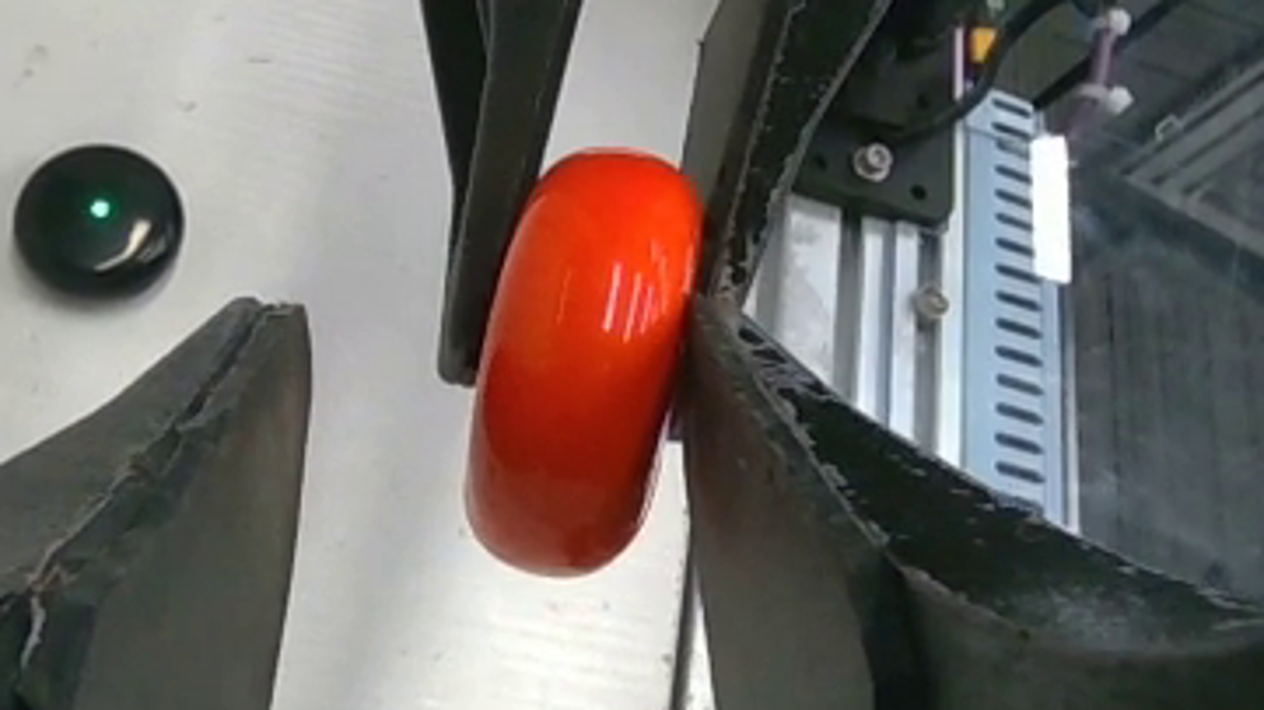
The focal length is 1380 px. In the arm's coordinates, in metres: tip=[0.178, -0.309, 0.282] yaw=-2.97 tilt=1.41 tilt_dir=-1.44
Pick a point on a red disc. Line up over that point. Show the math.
Red disc: pixel (593, 302)
Where the gripper would land: (267, 706)
Error right in the picture ≈ 0.009 m
Error up in the picture ≈ -0.001 m
Picture right, in the arm's axes = (cos(yaw), sin(yaw)) = (cos(-2.97), sin(-2.97)) = (-0.985, -0.171)
Picture up, in the arm's axes = (-sin(yaw), cos(yaw)) = (0.171, -0.985)
Move = error right · picture right + error up · picture up = 0.009 · (-0.985, -0.171) + (-0.001) · (0.171, -0.985) = (-0.009, -0.001) m
New position = tip + move = (0.178, -0.309) + (-0.009, -0.001) = (0.169, -0.310) m
Length of the move = √((-0.009)² + (-0.001)²) = 0.009 m
Already lined up (within 0.02 m)? 0.009 < 0.02, so yes
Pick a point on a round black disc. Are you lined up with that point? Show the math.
Round black disc: pixel (103, 215)
Where the gripper would land: (267, 706)
Error right in the picture ≈ -0.062 m
Error up in the picture ≈ 0.128 m
Picture right, in the arm's axes = (cos(yaw), sin(yaw)) = (cos(-2.97), sin(-2.97)) = (-0.985, -0.171)
Picture up, in the arm's axes = (-sin(yaw), cos(yaw)) = (0.171, -0.985)
Move = error right · picture right + error up · picture up = -0.062 · (-0.985, -0.171) + 0.128 · (0.171, -0.985) = (0.083, -0.115) m
New position = tip + move = (0.178, -0.309) + (0.083, -0.115) = (0.261, -0.424) m
Length of the move = √(0.083² + (-0.115)²) = 0.142 m
Lined up (within 0.02 m)? 0.142 ≥ 0.02, so no
